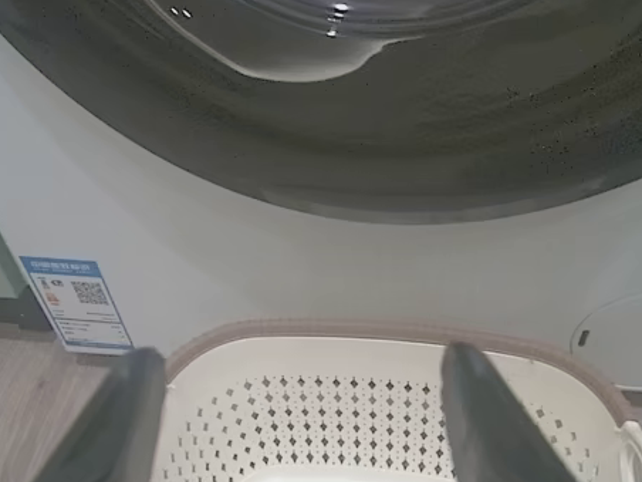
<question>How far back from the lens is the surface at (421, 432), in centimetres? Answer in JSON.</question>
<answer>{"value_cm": 52.5}</answer>
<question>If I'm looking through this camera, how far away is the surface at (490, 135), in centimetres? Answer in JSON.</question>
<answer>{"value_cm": 39.9}</answer>
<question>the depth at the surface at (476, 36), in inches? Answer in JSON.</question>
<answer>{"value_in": 15.5}</answer>
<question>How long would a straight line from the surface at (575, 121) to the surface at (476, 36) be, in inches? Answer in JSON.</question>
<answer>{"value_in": 2.8}</answer>
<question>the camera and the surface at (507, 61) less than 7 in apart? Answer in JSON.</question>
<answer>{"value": false}</answer>
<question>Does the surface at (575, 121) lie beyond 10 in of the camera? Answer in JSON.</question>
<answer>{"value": true}</answer>
